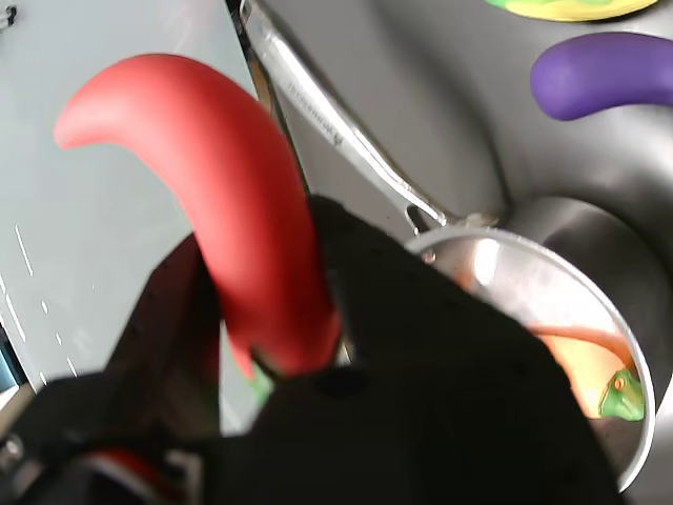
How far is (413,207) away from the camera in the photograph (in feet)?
0.85

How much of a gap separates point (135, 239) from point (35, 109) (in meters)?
0.21

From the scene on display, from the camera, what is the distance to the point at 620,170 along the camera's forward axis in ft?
0.71

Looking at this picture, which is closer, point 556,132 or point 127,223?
point 556,132

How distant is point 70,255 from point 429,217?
412 mm

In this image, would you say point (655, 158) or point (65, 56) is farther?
point (65, 56)

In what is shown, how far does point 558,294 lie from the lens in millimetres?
293

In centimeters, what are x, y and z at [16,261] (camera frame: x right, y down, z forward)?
(-36.9, 0.7, 43.3)

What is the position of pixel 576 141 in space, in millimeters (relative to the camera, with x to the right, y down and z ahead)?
(154, -70, 236)

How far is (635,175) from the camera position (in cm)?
21.0

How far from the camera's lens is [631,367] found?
238 mm

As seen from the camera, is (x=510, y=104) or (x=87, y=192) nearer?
(x=510, y=104)

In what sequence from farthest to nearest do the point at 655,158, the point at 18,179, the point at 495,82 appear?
the point at 18,179 > the point at 495,82 > the point at 655,158

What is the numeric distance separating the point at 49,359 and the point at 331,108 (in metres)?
0.46

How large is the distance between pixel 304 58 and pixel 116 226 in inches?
13.03

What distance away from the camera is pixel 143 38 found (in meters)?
0.46

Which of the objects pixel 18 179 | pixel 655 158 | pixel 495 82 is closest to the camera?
pixel 655 158

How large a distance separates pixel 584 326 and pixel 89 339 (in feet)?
1.68

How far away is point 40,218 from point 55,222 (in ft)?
0.07

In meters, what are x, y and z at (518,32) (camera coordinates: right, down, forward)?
(0.122, -0.141, 0.235)

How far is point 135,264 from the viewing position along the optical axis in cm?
49.4

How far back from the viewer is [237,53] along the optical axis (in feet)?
1.65

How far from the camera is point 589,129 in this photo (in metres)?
0.23
